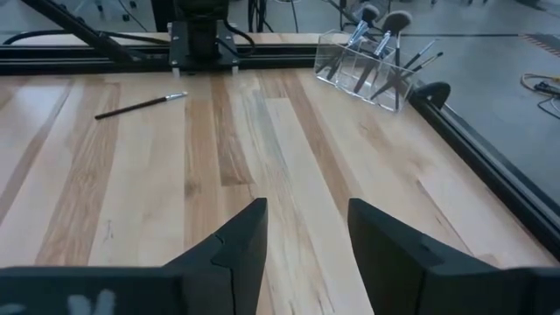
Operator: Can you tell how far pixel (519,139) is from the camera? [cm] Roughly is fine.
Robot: It's 197 cm away.
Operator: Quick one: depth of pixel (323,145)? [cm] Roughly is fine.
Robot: 42 cm.
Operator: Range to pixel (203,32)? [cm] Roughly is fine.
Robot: The camera is 49 cm from pixel (203,32).
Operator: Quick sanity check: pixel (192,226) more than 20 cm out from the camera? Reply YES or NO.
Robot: YES
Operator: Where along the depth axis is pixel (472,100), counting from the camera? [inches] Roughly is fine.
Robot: Somewhere near 91 in.
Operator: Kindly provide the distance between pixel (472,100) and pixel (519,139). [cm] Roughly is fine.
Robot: Approximately 49 cm.
